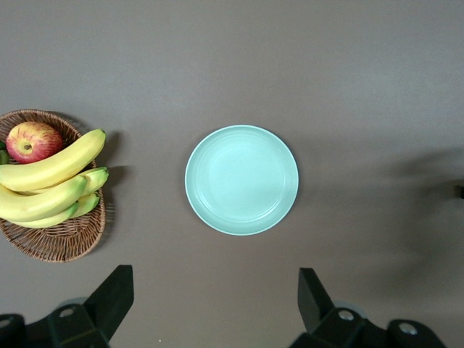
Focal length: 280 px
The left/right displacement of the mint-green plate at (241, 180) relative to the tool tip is 0.9 inches right.
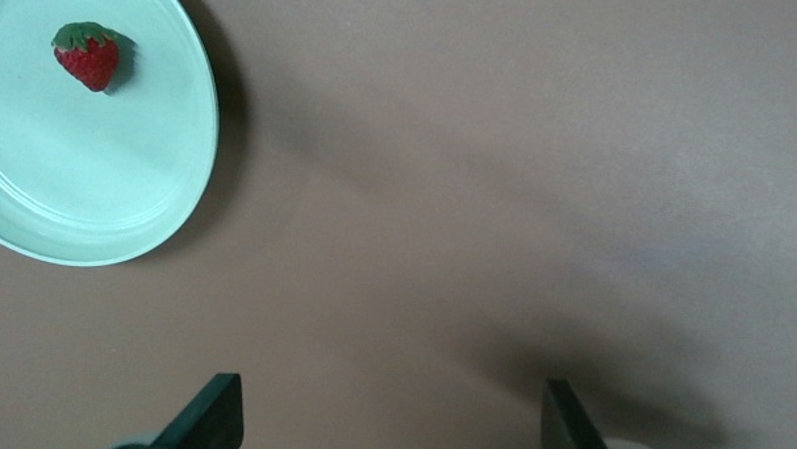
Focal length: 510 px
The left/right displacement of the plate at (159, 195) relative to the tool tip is 6.1 inches left.
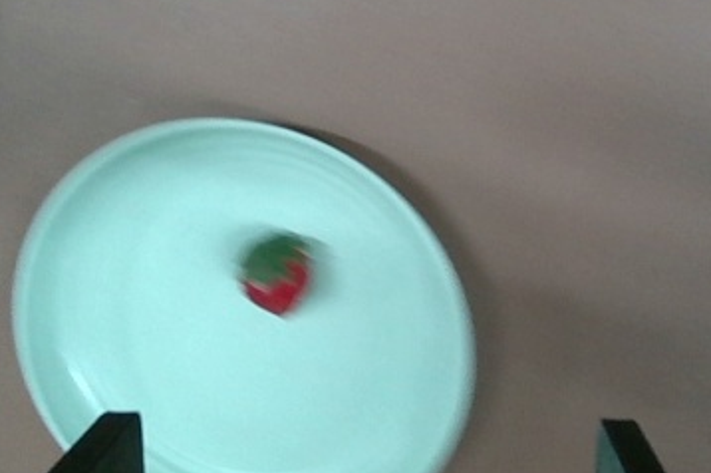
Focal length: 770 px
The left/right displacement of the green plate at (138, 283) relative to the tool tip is 4.7 inches left.
